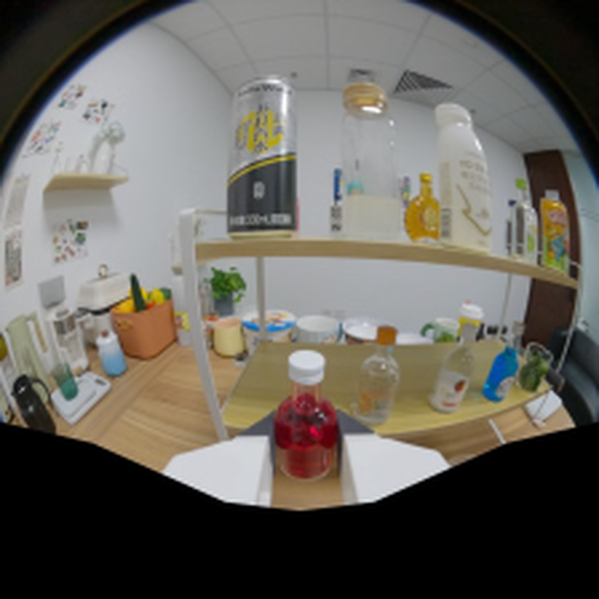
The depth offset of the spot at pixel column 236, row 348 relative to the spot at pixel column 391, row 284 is -1.314 metres.
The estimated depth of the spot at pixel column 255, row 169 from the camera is 0.142 metres.
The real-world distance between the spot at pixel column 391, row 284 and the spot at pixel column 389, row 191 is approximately 1.945 metres.
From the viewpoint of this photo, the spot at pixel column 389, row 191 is 0.148 metres away.
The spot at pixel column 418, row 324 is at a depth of 2.020 metres.
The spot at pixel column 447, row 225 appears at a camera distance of 0.159 metres.
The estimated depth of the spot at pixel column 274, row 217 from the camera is 0.155 metres.
